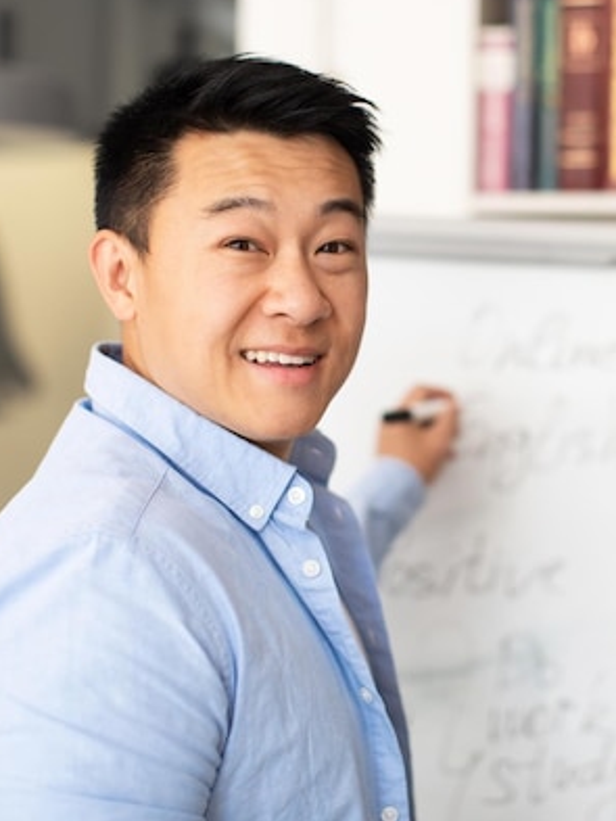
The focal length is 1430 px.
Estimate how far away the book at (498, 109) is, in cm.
227.0
